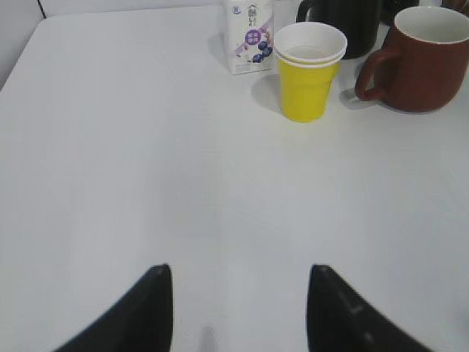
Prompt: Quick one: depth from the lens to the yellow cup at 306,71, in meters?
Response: Roughly 0.390 m from the viewpoint.

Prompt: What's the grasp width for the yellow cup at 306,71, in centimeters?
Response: About 5.7 cm.

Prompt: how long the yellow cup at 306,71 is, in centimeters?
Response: Maybe 10.3 cm.

